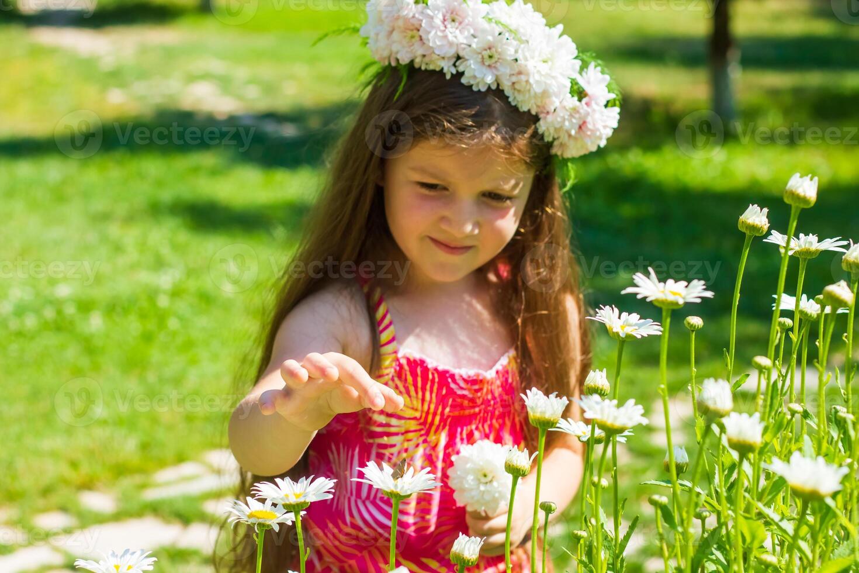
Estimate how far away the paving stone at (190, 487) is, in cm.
243.9
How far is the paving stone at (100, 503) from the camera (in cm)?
239.2
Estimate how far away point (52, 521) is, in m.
2.339
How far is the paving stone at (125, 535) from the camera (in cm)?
231.0
